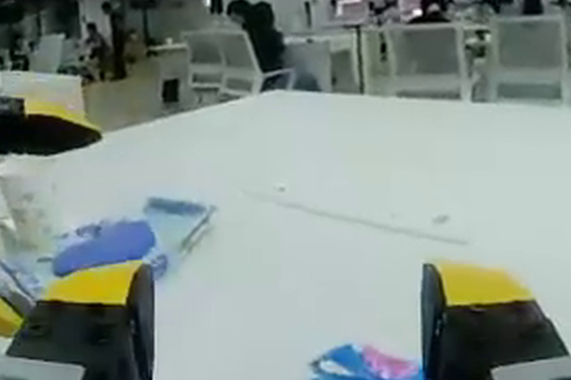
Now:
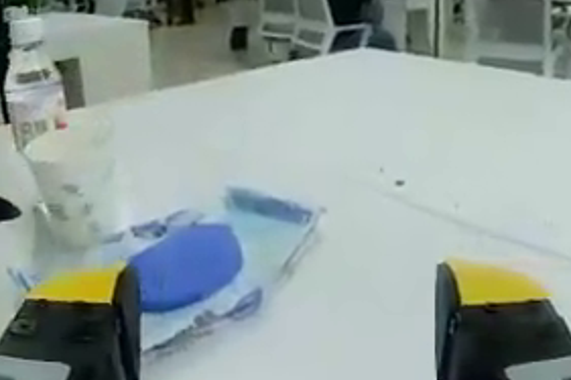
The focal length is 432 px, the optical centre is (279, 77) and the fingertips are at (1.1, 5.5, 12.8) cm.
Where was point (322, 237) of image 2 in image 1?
[218, 229]
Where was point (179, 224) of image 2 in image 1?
[110, 223]
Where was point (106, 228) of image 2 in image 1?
[55, 229]
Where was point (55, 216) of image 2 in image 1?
[18, 220]
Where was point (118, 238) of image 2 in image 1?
[65, 236]
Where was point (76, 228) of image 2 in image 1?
[33, 229]
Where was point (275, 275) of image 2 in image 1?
[176, 249]
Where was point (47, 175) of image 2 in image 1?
[13, 186]
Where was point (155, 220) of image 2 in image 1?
[93, 223]
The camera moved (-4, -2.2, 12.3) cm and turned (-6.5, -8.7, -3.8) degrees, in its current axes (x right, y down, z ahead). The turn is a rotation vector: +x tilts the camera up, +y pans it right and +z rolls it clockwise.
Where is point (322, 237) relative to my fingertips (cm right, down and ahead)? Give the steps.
Match in image 1: (218, 229)
Lens distortion: small
Without the rotation = (218, 229) rotated by (6.5, 8.7, 3.8) degrees = (277, 172)
Parallax in y = 172 − 237 = -65 px
Pixels from centre = 172 − 77 = 95 px
Depth = (focal length × move down − pixels from centre × move ahead) / parallax = (432 × (-2.2) − 95 × 12.3) / (-65) = (-950.4 − 1168.5) / (-65) = -2118.9 / (-65) = 32.6 cm
Right of the camera ≈ 3.4 cm
Down from the camera ≈ 12.7 cm
Offset = (right, down, depth) − fingertips = (3.4, 12.7, 32.6) − (1.1, 5.5, 12.8) = (2.3, 7.2, 19.8) cm
Would the fingertips close on that exact spot? no
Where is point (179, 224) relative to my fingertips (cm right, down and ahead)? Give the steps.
Match in image 1: (110, 223)
Lens distortion: too large to triangulate
Depth by eye ≈ 32.8 cm
Right of the camera ≈ -8.1 cm
Down from the camera ≈ 11.9 cm
Offset = (right, down, depth) − fingertips = (-8.1, 11.9, 32.8) − (1.1, 5.5, 12.8) = (-9.2, 6.4, 20.0) cm
Would the fingertips close on that exact spot? no
